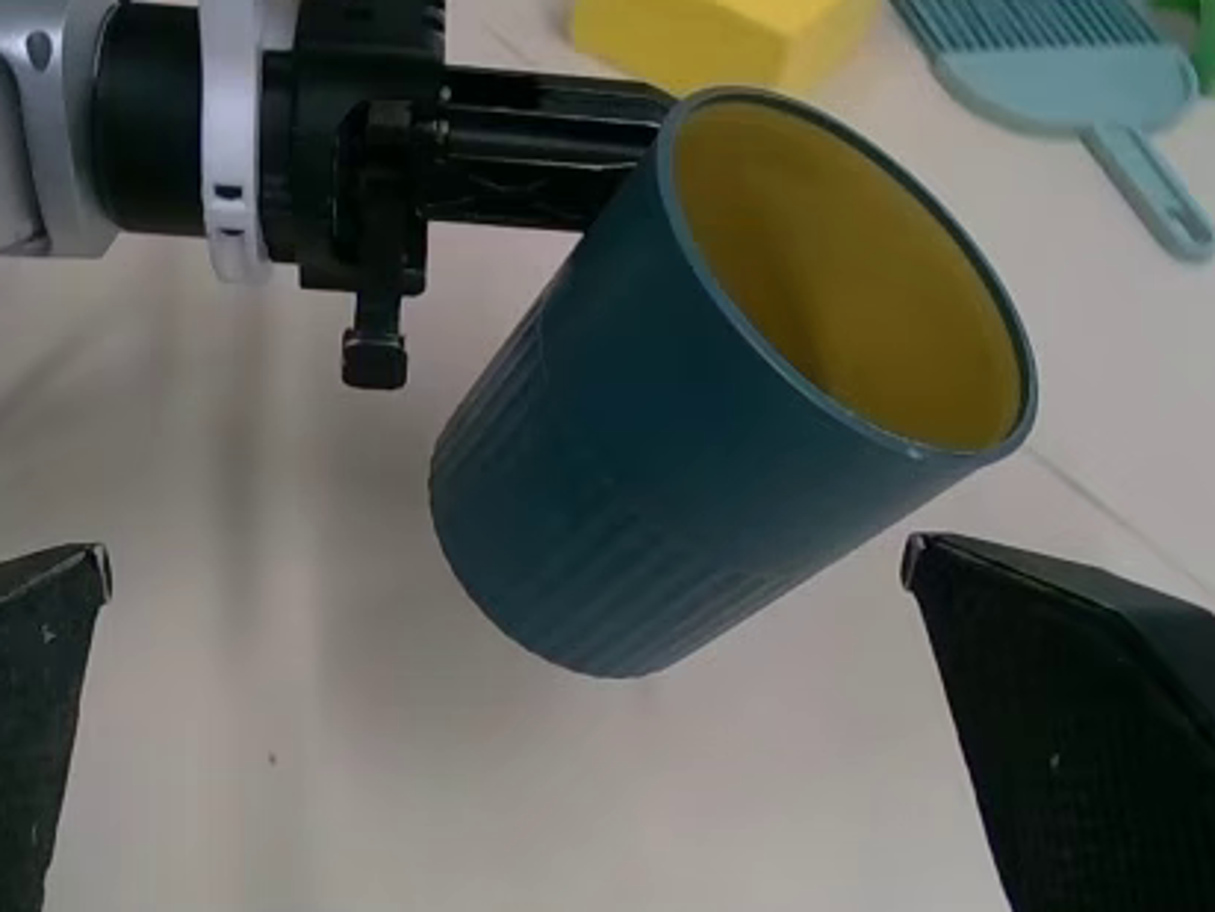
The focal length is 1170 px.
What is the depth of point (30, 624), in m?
0.084
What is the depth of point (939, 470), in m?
0.173
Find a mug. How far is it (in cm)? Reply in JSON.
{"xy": [718, 402], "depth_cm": 17.1}
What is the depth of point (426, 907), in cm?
28.0
